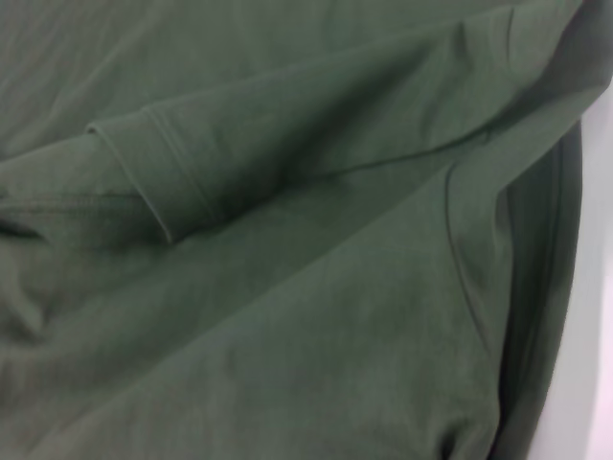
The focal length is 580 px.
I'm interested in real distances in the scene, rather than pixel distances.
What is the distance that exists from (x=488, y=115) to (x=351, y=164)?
60 mm

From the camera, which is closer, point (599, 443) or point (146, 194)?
point (599, 443)

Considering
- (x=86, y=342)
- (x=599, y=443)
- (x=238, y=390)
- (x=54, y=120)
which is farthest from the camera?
(x=54, y=120)

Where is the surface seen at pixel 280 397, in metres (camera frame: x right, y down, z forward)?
(-0.013, 0.065, 0.228)

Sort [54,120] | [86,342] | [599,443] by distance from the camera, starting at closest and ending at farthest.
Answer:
[599,443] < [86,342] < [54,120]

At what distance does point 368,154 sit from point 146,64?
168 millimetres

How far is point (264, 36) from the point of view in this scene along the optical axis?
1.031 ft

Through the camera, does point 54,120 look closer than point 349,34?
No

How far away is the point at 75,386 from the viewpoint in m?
0.267

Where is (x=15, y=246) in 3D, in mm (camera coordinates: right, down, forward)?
(-159, 8, 315)

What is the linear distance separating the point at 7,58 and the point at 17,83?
0.030 meters

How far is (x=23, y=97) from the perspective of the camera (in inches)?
14.62

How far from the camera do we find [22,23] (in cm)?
40.8

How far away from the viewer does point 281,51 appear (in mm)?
307

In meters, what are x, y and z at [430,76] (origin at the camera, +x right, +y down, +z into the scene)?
(0.050, -0.066, 0.245)

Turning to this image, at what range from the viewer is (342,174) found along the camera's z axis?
10.19 inches

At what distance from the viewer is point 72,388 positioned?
0.875ft

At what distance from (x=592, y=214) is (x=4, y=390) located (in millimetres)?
271

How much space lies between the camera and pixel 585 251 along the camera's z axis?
0.217 m

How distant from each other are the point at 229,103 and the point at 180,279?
9.0 cm

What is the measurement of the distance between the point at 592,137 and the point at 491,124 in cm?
3.9

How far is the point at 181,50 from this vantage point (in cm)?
33.8

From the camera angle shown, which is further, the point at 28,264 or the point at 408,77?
the point at 28,264
